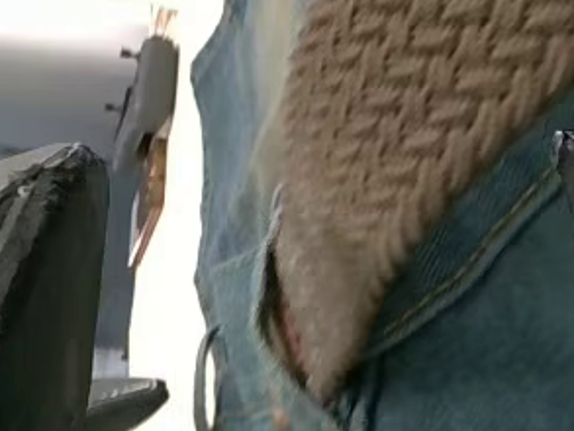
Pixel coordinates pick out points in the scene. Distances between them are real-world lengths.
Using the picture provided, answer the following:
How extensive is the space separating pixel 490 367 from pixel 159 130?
71.2cm

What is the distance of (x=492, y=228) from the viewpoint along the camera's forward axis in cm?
11.5

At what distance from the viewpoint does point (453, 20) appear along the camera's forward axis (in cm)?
9.7

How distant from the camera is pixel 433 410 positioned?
0.426 feet

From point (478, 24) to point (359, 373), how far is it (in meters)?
0.070

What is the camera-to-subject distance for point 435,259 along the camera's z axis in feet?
0.392

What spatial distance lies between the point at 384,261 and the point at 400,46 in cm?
3.1

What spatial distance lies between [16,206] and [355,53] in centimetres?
5.4

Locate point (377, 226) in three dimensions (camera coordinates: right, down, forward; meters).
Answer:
(0.013, 0.001, 0.113)

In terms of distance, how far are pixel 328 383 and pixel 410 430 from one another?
16 mm

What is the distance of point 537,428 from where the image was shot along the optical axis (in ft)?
0.368

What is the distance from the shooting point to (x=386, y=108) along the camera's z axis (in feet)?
0.355

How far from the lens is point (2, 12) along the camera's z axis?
852mm

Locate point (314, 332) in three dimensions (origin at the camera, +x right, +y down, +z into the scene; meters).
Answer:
(0.005, 0.019, 0.135)

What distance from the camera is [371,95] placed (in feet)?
0.358

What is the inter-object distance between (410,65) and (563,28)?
2.1 cm

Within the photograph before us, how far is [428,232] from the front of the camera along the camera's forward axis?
0.111 meters

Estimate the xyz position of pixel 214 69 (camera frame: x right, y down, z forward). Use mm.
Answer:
(-47, -95, 496)
